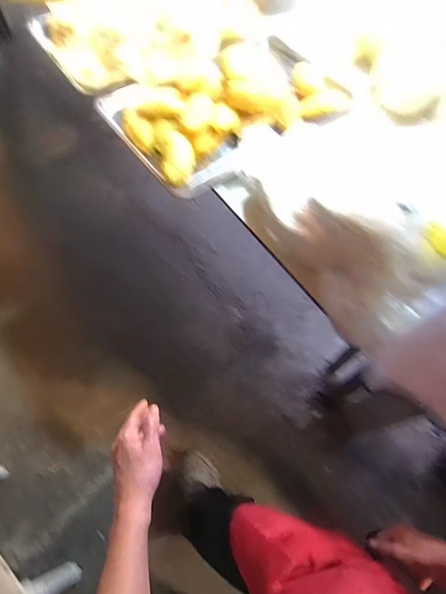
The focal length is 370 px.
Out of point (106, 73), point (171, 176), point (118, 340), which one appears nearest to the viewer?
point (171, 176)

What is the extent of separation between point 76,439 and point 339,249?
121.7 cm

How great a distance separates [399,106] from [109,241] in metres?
1.268

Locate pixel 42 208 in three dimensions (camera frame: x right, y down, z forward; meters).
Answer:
(-0.810, -0.396, 1.652)

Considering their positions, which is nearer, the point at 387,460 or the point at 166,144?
the point at 166,144

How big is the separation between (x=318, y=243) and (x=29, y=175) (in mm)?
1476

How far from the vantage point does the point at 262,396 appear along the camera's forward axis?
4.847 feet

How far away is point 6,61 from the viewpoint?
2.192 meters

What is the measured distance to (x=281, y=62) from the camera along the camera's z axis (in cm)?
101.1

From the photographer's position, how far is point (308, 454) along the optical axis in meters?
1.383

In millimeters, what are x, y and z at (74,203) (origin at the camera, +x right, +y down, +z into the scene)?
(-684, -433, 1705)

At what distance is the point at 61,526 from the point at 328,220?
133.7 cm

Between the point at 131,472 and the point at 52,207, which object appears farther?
the point at 52,207

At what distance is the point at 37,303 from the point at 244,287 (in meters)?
0.912

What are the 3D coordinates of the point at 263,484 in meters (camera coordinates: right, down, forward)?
(0.138, 0.640, 1.289)

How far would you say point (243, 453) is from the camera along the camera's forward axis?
1342 mm

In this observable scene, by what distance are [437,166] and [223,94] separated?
543 mm

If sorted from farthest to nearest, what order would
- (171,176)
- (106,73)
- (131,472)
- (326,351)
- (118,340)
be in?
(118,340) > (326,351) > (106,73) > (171,176) > (131,472)

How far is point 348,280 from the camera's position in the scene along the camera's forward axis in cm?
64.5

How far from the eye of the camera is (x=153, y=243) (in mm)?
1737

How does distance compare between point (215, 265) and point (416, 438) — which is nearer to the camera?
point (416, 438)

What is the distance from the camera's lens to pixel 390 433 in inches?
54.16

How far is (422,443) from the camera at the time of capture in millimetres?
1314
